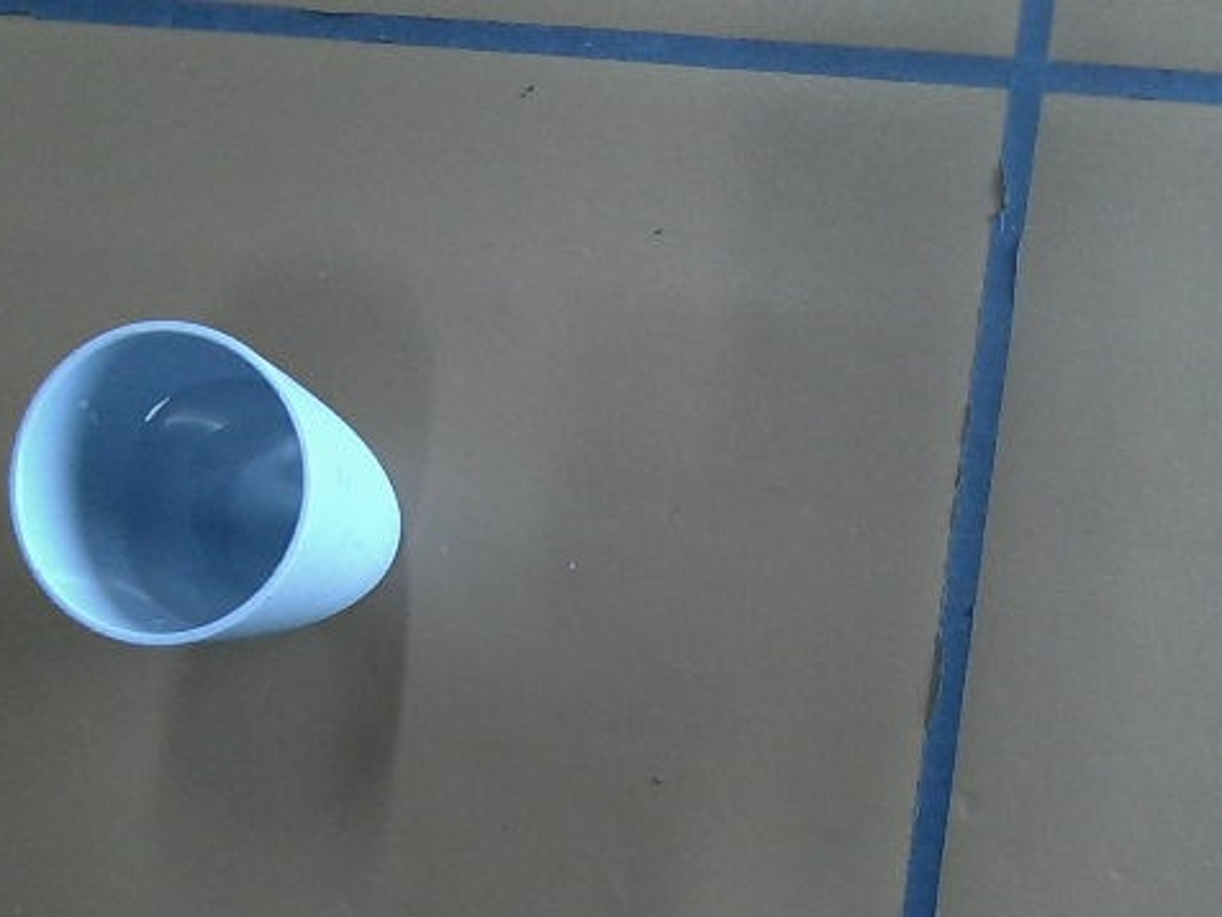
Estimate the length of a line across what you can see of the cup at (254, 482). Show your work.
True size: about 10.2 cm
Edge pixels: (11, 482), (388, 482)
Apparent size = 388 - 11 = 377 px
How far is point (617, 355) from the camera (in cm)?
38.5
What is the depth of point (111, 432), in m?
0.321
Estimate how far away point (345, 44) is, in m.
0.399
